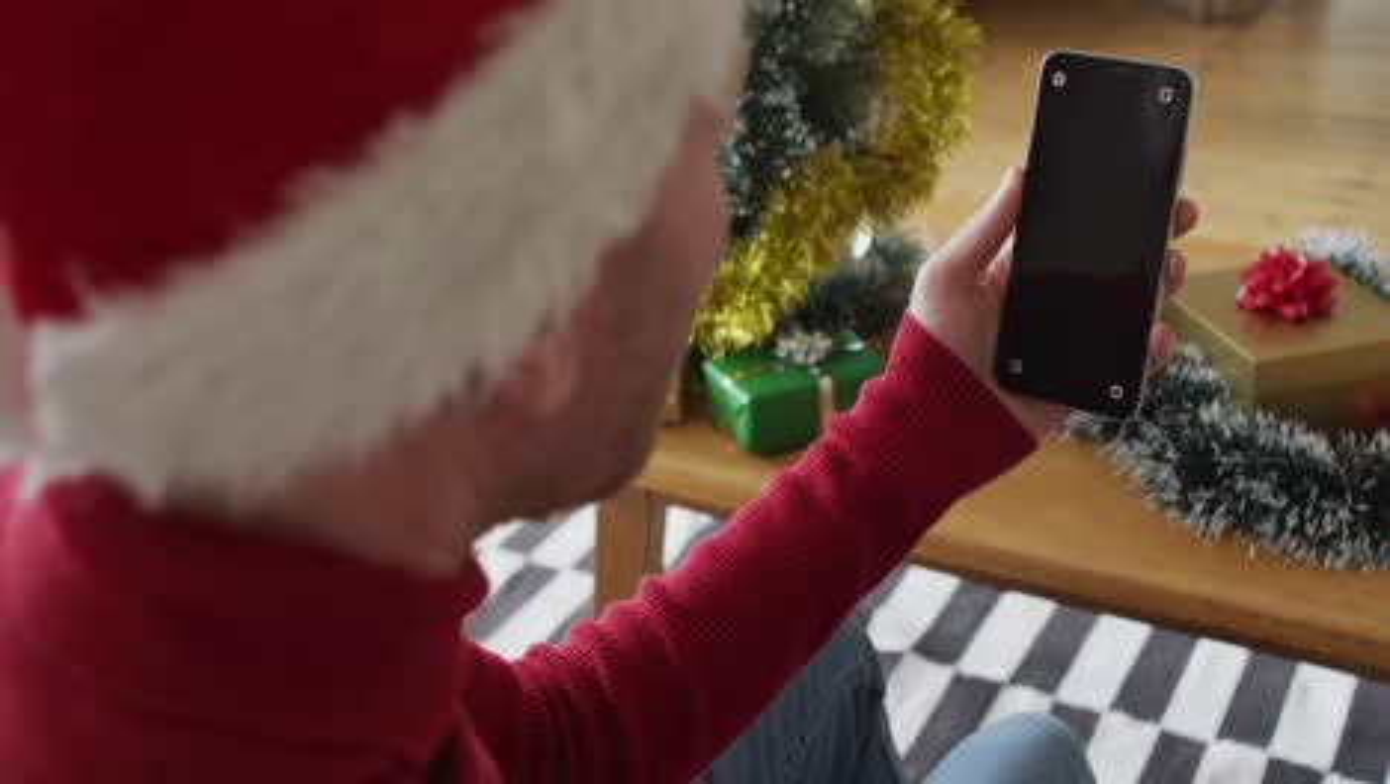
(1) Tell me how far into the scene the smartphone at <1094, 230> sits, measured from the camera.
Solution: roughly 1.30 m
(2) Which one is deeper in the image, the green gift box at <785, 393> or the spot at pixel <901, 509>?
Solution: the green gift box at <785, 393>
(3) Where along the depth axis is the spot at pixel <458, 102>, counting from the camera?
Solution: roughly 0.91 m
(4) depth from camera for the spot at pixel <1058, 660>
Solution: roughly 1.97 m
